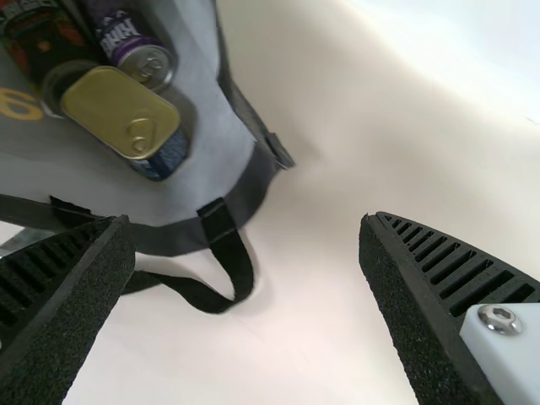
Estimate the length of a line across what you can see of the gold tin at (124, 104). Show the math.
Actual size ≈ 5.6 cm
Edges: (99, 139), (140, 84)
Size in the image = √((140 - 99)² + (139 - 84)²) = 69 px
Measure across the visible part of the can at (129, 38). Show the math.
Actual size ≈ 4.4 cm
Edges: (107, 55), (148, 24)
Size in the image = √((148 - 107)² + (55 - 24)²) = 51 px
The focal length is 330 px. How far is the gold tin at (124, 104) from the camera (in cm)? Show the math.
Depth = focal length · actual size / size in the image = 330 · 5.6 / 69 = 26.8 cm
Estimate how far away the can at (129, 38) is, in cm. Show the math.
Depth = focal length · actual size / size in the image = 330 · 4.4 / 51 = 28.5 cm
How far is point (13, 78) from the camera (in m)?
0.289
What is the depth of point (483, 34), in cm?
28.2
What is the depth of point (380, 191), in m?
0.280
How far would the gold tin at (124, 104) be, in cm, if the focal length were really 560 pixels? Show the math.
Depth = focal length · actual size / size in the image = 560 · 5.6 / 69 = 45.4 cm
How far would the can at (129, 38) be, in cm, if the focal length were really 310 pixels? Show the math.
Depth = focal length · actual size / size in the image = 310 · 4.4 / 51 = 26.7 cm
